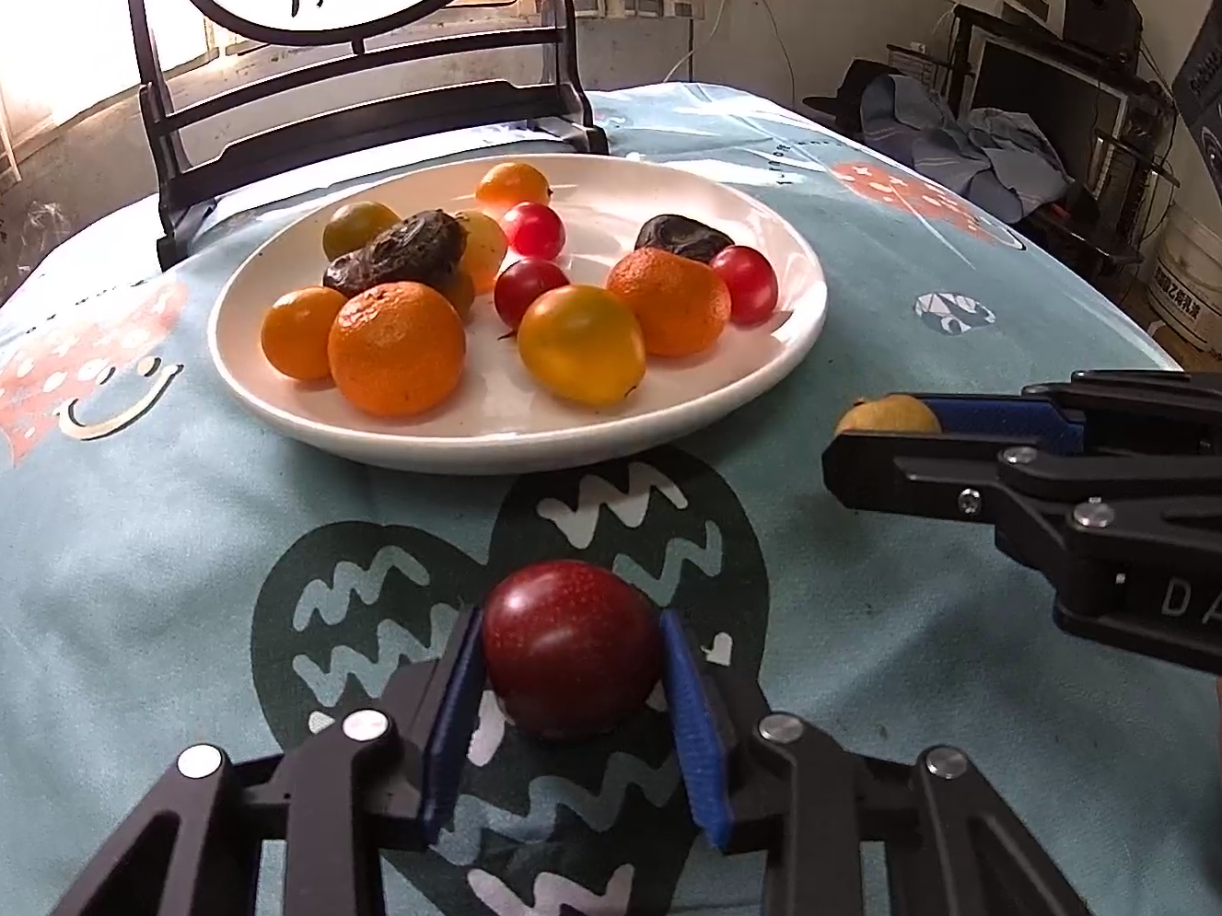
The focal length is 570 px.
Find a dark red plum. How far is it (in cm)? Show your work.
Location: (572, 648)
Endpoints: (484, 656), (660, 641)
Size in pixels = sqrt((660 - 484)^2 + (656 - 641)^2) = 177 px
Physical size ≈ 3.4 cm
Depth = focal length * physical size / size in pixels = 570 * 3.4 / 177 = 10.9 cm
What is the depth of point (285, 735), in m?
0.12
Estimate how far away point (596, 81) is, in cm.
93.9
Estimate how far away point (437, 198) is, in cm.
29.2
